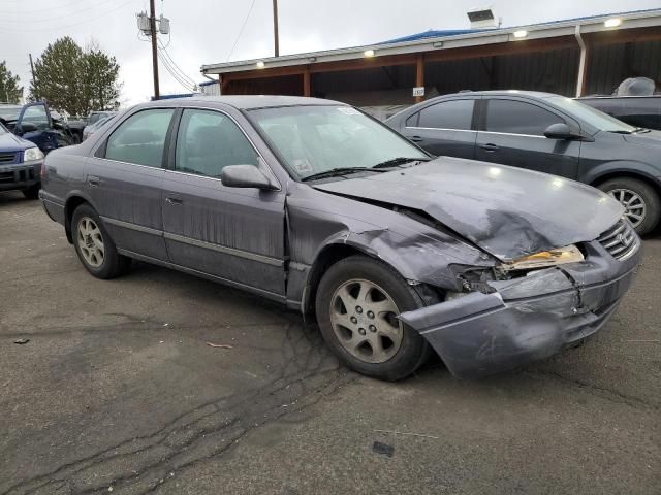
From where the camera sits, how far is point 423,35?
2564 cm

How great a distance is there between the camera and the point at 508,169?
377 centimetres

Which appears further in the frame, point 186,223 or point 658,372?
point 186,223

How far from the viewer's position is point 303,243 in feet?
10.7

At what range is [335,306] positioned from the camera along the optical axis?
312cm

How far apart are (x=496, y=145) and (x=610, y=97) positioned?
6.72 feet

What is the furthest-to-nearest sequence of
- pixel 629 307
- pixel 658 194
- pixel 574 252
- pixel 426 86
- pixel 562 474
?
pixel 426 86 > pixel 658 194 > pixel 629 307 > pixel 574 252 > pixel 562 474

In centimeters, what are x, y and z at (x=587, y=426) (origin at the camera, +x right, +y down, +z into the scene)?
(120, 84, 255)

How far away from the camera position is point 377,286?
2.88 meters

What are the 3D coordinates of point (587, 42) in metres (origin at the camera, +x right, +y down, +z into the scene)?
(6.24, -4.98, 13.32)

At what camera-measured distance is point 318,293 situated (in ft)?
10.4

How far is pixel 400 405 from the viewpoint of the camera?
9.09 ft

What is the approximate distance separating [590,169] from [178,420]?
4979 millimetres

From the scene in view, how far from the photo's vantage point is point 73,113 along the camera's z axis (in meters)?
41.8

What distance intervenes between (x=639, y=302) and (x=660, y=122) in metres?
3.81

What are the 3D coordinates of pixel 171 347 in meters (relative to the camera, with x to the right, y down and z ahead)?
(-1.02, 0.64, 3.54)

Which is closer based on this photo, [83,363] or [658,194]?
[83,363]

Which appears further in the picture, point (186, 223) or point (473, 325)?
point (186, 223)

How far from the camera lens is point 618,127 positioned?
6.02m

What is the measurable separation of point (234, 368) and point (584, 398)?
1901 millimetres

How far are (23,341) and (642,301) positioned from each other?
172 inches

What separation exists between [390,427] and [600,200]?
189 cm

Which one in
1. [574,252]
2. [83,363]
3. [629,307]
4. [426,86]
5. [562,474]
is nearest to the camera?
[562,474]
